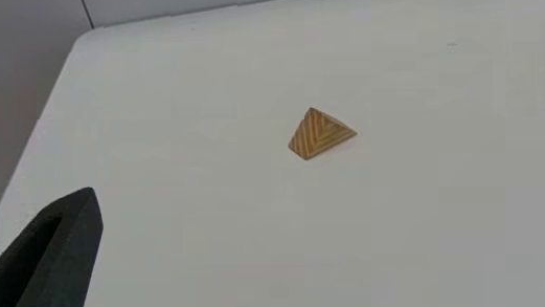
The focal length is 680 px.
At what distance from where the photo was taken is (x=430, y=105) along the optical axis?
527 millimetres

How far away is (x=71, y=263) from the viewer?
0.108 m

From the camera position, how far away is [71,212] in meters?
0.114

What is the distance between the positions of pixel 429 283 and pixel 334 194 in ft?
0.339

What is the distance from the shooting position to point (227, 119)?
0.558 meters

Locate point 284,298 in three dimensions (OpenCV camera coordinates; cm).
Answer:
(0.7, 8.5, 38.9)

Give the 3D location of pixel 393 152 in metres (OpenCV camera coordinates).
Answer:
(0.087, 0.000, 0.484)

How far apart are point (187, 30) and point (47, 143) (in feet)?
0.661

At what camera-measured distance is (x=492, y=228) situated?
405mm

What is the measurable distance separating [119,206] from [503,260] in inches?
10.45

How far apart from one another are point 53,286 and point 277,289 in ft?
0.998

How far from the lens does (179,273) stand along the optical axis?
1.382 feet

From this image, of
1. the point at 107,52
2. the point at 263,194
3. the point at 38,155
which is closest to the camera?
the point at 263,194

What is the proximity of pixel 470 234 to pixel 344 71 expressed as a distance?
22.5cm

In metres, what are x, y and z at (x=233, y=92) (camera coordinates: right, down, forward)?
(-0.032, -0.050, 0.592)

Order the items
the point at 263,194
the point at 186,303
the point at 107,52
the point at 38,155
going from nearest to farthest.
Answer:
the point at 186,303
the point at 263,194
the point at 38,155
the point at 107,52

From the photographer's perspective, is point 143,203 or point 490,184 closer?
point 490,184

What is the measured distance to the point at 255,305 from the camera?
38.8 cm

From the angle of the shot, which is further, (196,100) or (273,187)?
(196,100)

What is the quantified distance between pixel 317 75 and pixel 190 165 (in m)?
0.147

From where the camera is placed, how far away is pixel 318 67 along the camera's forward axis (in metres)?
0.602

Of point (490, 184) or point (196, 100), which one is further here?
point (196, 100)

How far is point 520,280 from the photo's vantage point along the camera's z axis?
36.8 centimetres
